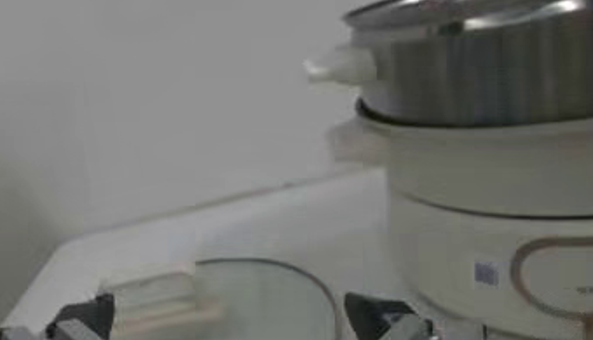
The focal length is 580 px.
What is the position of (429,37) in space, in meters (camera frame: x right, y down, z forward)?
(0.075, -0.076, 0.350)

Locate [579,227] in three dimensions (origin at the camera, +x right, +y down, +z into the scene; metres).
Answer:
(0.150, 0.031, 0.340)

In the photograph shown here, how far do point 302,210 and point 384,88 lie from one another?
0.32 metres

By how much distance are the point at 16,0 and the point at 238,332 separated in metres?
0.53

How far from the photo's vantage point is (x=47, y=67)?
724 millimetres

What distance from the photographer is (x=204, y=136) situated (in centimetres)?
76.8

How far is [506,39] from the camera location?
321 millimetres

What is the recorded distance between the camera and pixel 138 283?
0.46 m

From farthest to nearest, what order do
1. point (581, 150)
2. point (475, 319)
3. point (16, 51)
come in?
1. point (16, 51)
2. point (475, 319)
3. point (581, 150)

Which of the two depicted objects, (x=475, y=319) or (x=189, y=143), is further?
(x=189, y=143)

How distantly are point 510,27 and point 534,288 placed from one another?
0.15m

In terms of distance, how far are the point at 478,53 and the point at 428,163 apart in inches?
3.13

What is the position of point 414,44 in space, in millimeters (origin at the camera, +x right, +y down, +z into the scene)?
(68, -75, 360)

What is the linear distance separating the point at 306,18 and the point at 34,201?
0.45 meters

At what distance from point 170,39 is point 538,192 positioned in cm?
51.9

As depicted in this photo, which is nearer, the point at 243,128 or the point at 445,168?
the point at 445,168

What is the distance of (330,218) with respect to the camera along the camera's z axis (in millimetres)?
658

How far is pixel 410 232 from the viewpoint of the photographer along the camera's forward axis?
1.413ft

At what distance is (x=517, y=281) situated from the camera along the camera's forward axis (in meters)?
0.37

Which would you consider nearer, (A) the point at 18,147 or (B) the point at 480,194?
(B) the point at 480,194

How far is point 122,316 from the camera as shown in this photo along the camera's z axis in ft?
1.50

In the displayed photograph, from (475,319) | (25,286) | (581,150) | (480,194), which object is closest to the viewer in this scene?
(581,150)

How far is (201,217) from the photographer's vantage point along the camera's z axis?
29.51 inches
